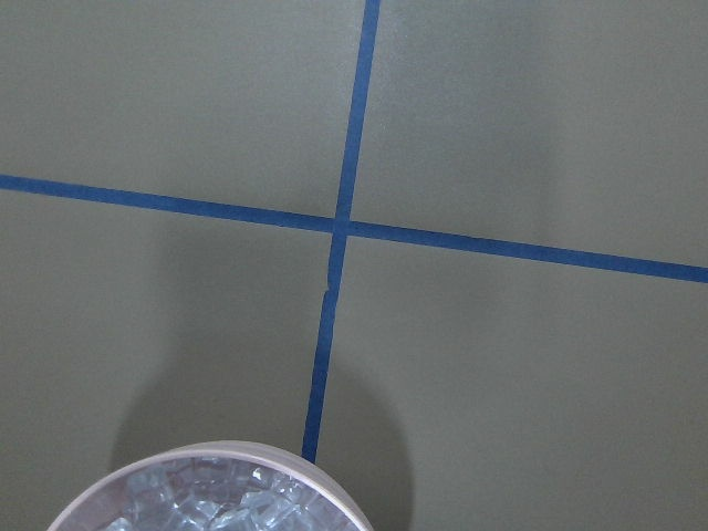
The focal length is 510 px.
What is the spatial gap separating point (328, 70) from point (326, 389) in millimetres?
218

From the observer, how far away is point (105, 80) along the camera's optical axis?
0.355 m

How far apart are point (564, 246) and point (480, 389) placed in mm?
112

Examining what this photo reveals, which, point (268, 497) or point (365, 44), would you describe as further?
point (365, 44)

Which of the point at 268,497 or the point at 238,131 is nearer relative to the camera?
the point at 268,497

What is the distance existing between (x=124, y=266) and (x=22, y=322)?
8.2 centimetres

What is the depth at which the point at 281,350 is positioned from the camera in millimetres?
347

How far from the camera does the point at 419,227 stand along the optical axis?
1.134 feet

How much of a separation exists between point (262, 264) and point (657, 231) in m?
0.266

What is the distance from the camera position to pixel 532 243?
0.343m

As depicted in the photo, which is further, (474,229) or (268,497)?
(474,229)

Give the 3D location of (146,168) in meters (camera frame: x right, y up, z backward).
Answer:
(-0.144, 0.066, -0.353)

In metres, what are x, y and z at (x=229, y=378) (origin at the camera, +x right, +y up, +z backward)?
(-0.086, -0.078, -0.348)

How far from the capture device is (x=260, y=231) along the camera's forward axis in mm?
349

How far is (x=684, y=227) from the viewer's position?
0.341 m

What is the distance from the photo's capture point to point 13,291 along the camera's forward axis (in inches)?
13.94

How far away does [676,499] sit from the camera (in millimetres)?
338

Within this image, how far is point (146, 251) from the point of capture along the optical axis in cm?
35.2

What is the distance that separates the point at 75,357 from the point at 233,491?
0.150 m

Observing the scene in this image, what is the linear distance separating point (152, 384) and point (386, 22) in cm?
29.5

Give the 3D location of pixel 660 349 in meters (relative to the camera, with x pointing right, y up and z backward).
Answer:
(0.203, -0.057, -0.340)
